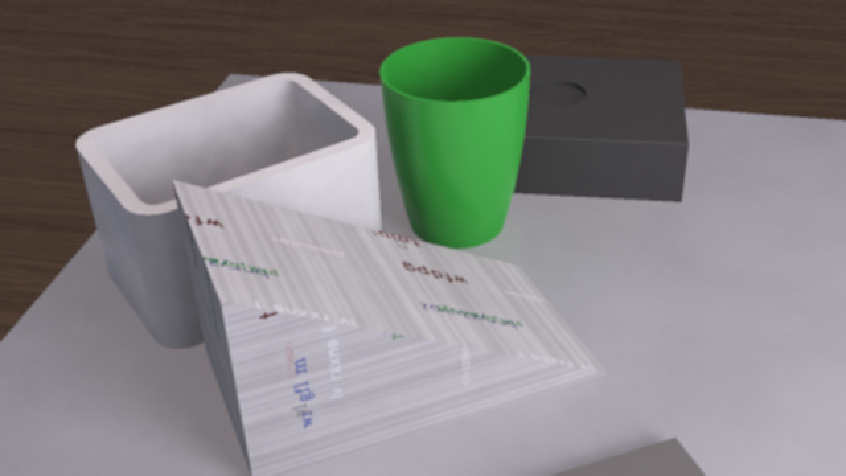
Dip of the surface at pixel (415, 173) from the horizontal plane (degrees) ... 82
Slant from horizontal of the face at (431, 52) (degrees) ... 89
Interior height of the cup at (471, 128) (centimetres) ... 8
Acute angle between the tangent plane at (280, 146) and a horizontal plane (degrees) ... 90
